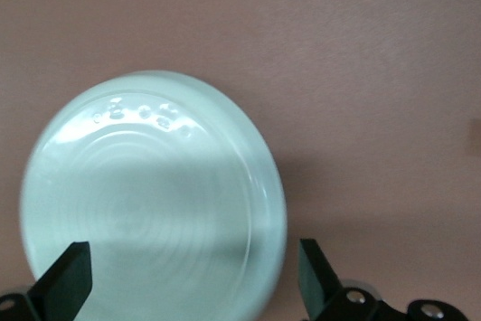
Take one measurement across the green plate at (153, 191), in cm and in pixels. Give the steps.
Physical size ≈ 17.9 cm
Edges: (20, 199), (284, 199)
Size in the image = 284 - 20 = 264 px
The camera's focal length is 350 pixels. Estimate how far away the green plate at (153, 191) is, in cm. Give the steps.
Distance = focal length * physical size / size in the image = 350 * 17.9 / 264 = 23.7 cm
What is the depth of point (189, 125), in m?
0.214
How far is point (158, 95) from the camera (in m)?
0.218
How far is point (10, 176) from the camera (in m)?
0.262
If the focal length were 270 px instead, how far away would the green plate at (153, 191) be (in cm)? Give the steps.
Distance = focal length * physical size / size in the image = 270 * 17.9 / 264 = 18.3 cm
